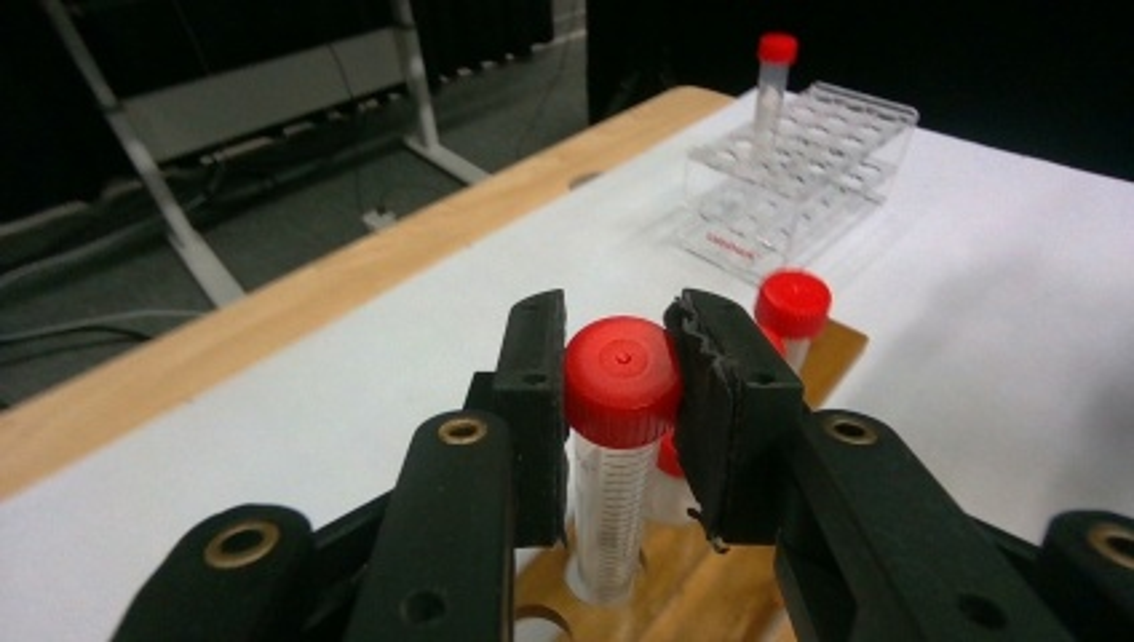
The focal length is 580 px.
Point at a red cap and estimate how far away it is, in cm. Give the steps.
Pixel: (619, 365)
Edges: (623, 316), (623, 448)
Apparent size = 448 − 316 = 132 px
Real size ≈ 2.3 cm
Depth = focal length × real size / apparent size = 580 × 2.3 / 132 = 10.1 cm
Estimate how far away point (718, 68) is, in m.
1.327
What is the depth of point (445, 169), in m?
1.765
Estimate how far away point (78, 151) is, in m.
1.648
